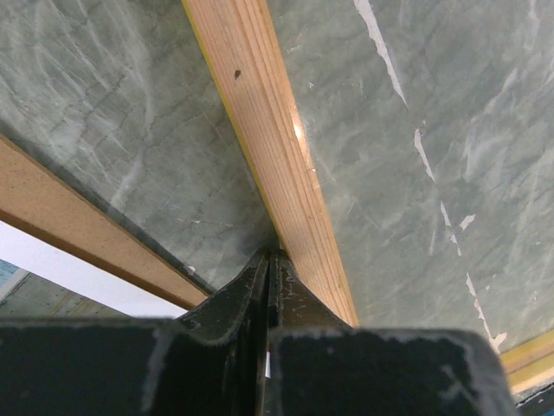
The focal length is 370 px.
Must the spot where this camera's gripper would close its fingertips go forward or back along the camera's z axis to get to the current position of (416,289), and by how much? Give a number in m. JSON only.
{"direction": "forward", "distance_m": 0.042}

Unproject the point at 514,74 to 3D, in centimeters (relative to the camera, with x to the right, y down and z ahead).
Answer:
(9.0, -5.0, 13.8)

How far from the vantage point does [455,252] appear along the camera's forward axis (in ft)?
0.60

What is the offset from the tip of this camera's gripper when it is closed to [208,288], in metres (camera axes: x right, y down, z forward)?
(-0.026, 0.014, 0.004)

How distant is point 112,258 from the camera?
12.9 cm

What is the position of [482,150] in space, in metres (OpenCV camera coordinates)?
(0.086, -0.024, 0.154)

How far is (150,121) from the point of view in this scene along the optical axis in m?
0.11

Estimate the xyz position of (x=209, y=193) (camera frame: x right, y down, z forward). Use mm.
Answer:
(-23, -5, 130)

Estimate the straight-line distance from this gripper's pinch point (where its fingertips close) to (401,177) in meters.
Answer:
0.06

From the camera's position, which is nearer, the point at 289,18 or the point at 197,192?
the point at 289,18

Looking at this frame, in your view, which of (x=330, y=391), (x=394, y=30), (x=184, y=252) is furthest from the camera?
(x=184, y=252)

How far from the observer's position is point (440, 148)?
147mm

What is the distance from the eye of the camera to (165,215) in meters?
0.13

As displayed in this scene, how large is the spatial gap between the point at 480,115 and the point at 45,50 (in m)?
0.15

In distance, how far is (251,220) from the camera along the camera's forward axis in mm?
141

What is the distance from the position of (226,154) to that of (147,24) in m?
0.04

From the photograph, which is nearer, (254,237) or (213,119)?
(213,119)

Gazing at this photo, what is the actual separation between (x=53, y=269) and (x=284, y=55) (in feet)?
0.33

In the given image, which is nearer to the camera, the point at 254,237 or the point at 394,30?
the point at 394,30

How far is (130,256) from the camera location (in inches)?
5.15

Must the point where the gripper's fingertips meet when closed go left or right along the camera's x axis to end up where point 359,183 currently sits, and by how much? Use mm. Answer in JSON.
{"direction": "right", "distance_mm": 35}

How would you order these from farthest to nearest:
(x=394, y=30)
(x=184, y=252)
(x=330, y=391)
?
(x=184, y=252)
(x=394, y=30)
(x=330, y=391)

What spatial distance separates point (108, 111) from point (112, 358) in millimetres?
92

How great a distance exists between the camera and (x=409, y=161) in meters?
0.15

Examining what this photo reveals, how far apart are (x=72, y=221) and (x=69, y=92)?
4.0 cm

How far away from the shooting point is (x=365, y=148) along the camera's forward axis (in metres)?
0.14

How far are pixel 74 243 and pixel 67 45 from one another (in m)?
0.06
